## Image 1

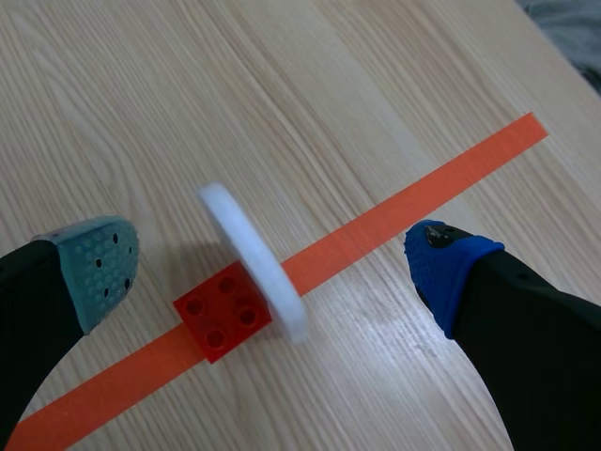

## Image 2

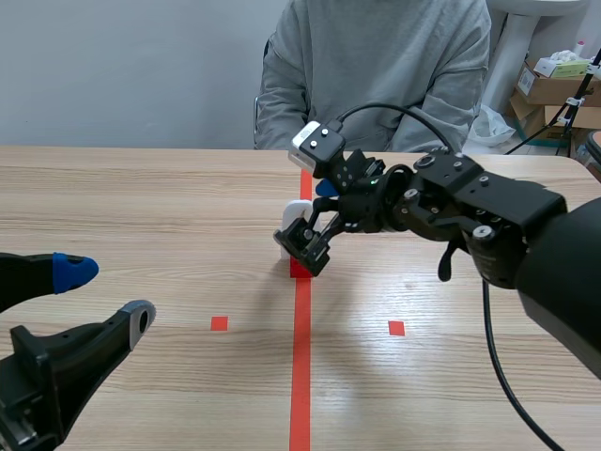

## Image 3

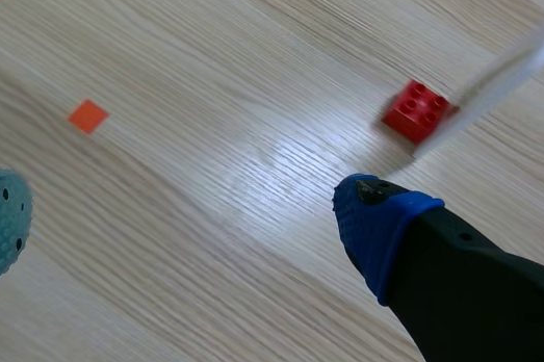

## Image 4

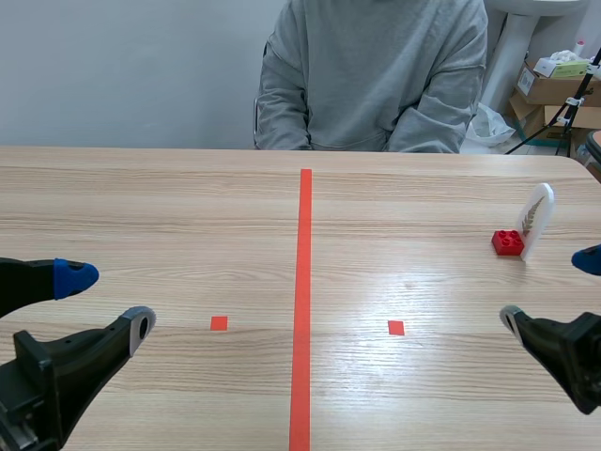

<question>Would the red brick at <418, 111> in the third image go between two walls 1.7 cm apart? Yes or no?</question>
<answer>no</answer>
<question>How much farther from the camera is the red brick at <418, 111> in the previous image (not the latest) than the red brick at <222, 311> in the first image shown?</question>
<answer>13.1 cm</answer>
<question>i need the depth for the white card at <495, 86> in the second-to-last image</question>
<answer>23.4 cm</answer>
